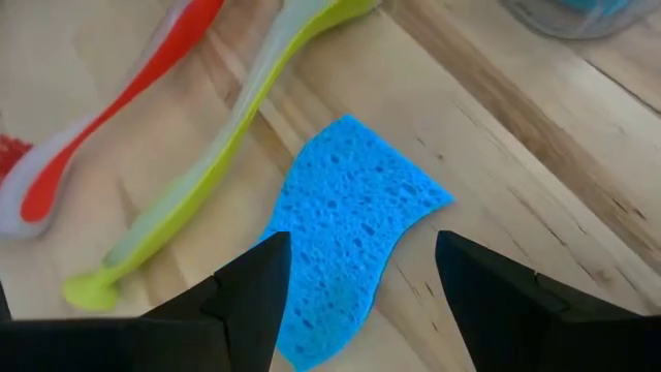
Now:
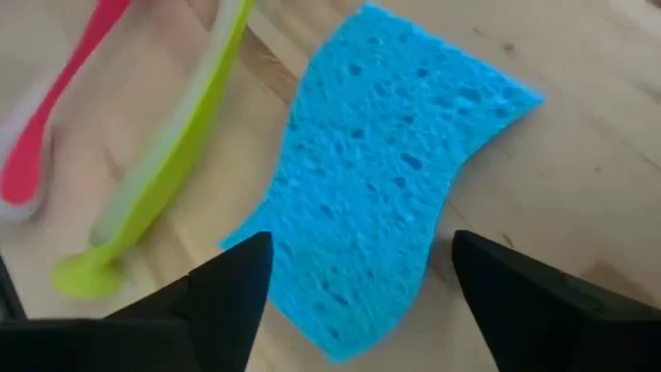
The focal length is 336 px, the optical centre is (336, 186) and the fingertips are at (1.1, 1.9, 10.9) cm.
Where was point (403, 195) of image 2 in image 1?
[359, 251]
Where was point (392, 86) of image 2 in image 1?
[359, 175]
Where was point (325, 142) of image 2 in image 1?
[308, 206]
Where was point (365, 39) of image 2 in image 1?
[343, 139]
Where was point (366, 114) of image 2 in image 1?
[339, 191]
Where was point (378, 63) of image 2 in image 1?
[351, 157]
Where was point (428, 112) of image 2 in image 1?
[380, 196]
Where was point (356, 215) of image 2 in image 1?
[325, 262]
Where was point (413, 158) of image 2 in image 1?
[368, 227]
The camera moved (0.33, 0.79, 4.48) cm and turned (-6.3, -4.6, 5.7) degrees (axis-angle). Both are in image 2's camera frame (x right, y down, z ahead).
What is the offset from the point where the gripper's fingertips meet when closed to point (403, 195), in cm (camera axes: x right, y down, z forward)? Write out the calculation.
Same point in image 1: (359, 251)
Lens distortion: small
Corrected for the turn = (359, 251) rotated by (6.3, 4.6, -5.7) degrees = (390, 210)
Parallax in y = 210 - 195 = 15 px
Pixels from centre = 210 - 186 = 24 px
Depth = (focal length * move down - pixels from centre * move ahead) / parallax = (336 * 0.79 - 24 * 4.48) / 15 = (265.44 - 107.52) / 15 = 157.92 / 15 = 10.5 cm
Right of the camera = (x - centre x) * depth / focal length = (403 - 336) * 10.5 / 336 = 2.1 cm
Down from the camera = (y - centre y) * depth / focal length = (195 - 186) * 10.5 / 336 = 0.3 cm
From the fingertips = (right, down, depth) - fingertips = (2.1, 0.3, 10.5) - (1.1, 1.9, 10.9) = (1.0, -1.6, -0.4) cm
Is that point where the fingertips would close? maybe
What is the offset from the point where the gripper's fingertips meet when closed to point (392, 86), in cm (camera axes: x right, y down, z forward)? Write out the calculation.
Same point in image 1: (359, 175)
Lens distortion: small
Corrected for the turn = (359, 175) rotated by (6.3, 4.6, -5.7) degrees = (384, 134)
Parallax in y = 134 - 86 = 48 px
Pixels from centre = 134 - 186 = -52 px
Depth = (focal length * move down - pixels from centre * move ahead) / parallax = (336 * 0.79 - (-52) * 4.48) / 48 = (265.44 - (-232.96)) / 48 = 498.4 / 48 = 10.4 cm
Right of the camera = (x - centre x) * depth / focal length = (392 - 336) * 10.4 / 336 = 1.7 cm
Down from the camera = (y - centre y) * depth / focal length = (86 - 186) * 10.4 / 336 = -3.1 cm
From the fingertips = (right, down, depth) - fingertips = (1.7, -3.1, 10.4) - (1.1, 1.9, 10.9) = (0.6, -5.0, -0.5) cm
Is that point where the fingertips would close? no
